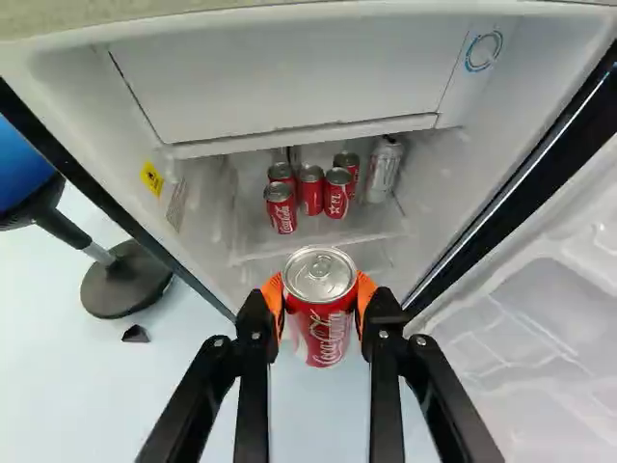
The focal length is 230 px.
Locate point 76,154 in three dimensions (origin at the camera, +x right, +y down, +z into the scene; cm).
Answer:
(-18.3, -6.5, 17.0)

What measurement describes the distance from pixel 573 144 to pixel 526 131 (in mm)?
41

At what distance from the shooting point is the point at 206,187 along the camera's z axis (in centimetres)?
37.9

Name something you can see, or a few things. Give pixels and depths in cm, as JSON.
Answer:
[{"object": "silver lid", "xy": [319, 276], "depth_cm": 16.9}]

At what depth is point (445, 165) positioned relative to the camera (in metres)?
0.348

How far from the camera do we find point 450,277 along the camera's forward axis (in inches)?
15.73

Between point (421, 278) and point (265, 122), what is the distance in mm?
416

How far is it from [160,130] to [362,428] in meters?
0.780

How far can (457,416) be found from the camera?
0.087m

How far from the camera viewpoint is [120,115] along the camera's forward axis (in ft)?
0.645

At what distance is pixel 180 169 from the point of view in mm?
298

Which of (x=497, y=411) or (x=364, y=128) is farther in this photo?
(x=497, y=411)

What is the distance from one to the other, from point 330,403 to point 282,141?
0.692 meters

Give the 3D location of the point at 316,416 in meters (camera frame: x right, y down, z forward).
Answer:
(-0.003, 0.483, 0.630)

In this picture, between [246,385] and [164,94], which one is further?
[164,94]

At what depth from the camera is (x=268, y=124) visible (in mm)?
242

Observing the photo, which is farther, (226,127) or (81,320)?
(81,320)

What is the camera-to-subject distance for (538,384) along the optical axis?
31.2cm
